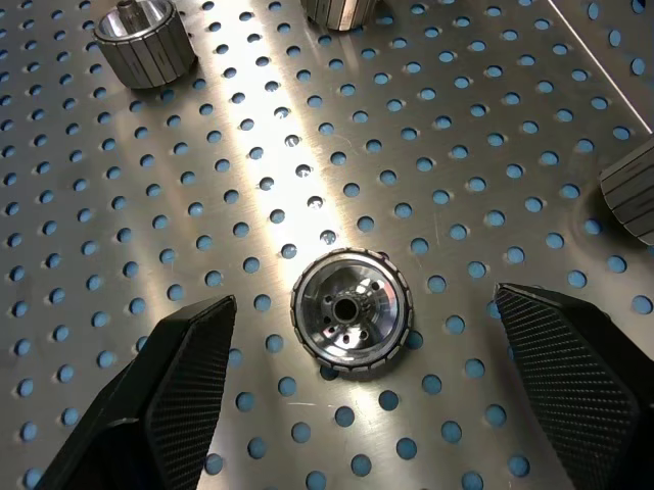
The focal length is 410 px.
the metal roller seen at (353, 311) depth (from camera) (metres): 0.131
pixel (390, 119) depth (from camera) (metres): 0.176
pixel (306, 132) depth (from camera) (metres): 0.180
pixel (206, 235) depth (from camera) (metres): 0.166
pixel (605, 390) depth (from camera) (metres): 0.065
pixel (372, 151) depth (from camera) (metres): 0.171
